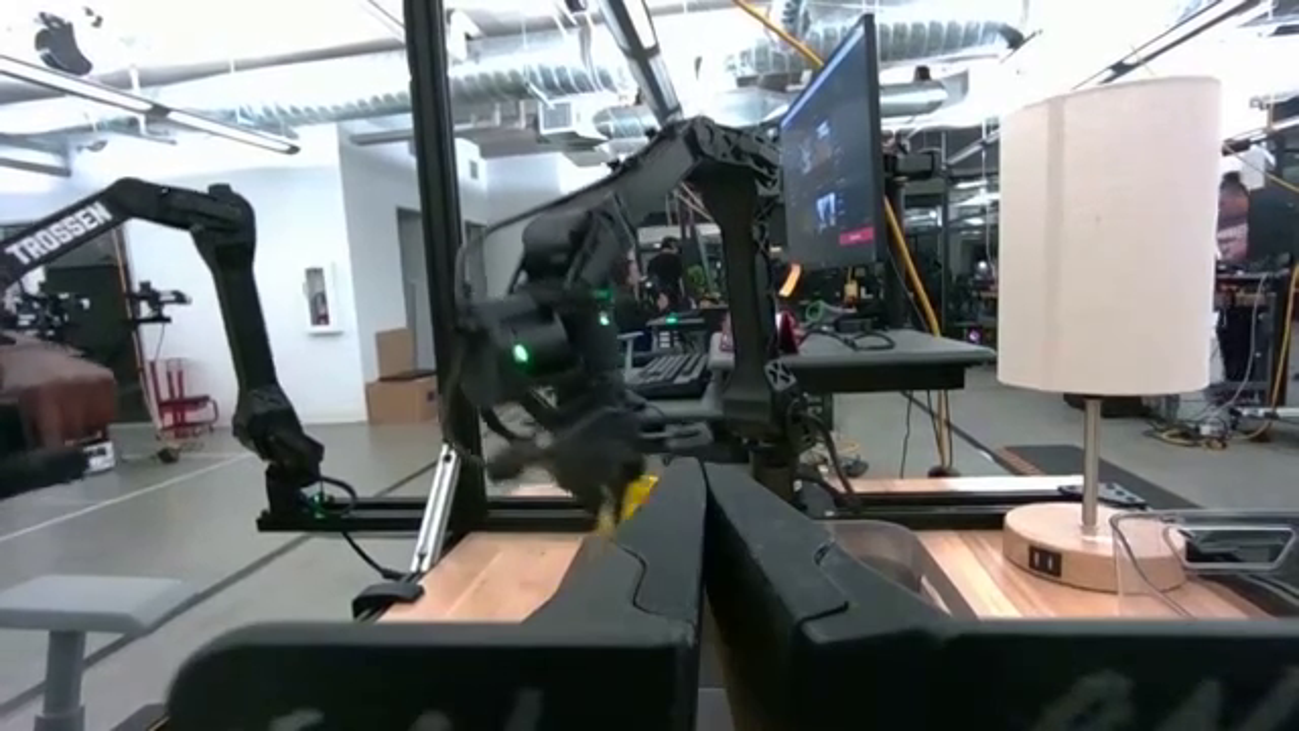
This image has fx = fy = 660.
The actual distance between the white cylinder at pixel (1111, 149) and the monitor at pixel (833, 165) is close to 0.718 m.
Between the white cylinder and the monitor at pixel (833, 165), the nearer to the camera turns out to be the white cylinder.
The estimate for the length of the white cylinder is 0.239 m.
